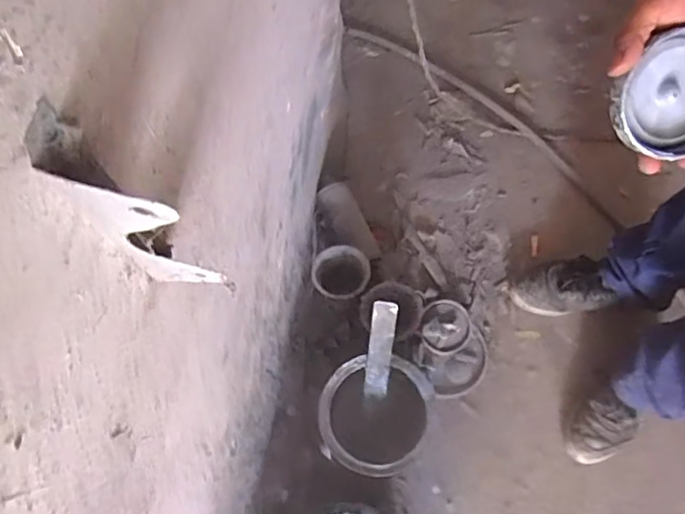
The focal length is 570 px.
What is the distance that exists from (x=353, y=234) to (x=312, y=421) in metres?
0.333

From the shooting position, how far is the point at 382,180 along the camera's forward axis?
44.89 inches

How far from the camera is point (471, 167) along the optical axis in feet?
3.768

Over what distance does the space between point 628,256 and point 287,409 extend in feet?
2.024

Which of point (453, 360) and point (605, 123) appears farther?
point (605, 123)

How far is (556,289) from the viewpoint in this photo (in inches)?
39.30

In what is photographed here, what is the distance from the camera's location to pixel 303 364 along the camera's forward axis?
102.8cm

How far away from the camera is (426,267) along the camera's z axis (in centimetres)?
106.9

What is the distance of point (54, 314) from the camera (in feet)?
0.845

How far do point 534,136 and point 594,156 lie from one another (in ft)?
0.420

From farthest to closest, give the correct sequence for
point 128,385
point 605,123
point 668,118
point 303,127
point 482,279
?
point 605,123 → point 482,279 → point 303,127 → point 668,118 → point 128,385

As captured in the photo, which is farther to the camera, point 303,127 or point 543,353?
point 543,353

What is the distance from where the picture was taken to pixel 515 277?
1.057 m

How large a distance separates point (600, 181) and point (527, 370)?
0.415 metres

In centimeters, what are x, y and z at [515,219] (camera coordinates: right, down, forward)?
(34.2, -7.5, 110.8)

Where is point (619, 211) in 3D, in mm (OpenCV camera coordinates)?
(546, -89, 1089)

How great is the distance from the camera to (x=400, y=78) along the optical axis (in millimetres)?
1239

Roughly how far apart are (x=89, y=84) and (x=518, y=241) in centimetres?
95.2

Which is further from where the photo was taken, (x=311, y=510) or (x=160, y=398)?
(x=311, y=510)

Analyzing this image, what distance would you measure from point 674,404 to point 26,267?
89.5cm

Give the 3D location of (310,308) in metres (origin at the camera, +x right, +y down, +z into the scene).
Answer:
(-0.057, 0.094, 1.033)

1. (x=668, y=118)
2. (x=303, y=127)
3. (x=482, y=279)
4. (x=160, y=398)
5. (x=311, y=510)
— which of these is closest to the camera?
(x=160, y=398)

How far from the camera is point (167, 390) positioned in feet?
1.383
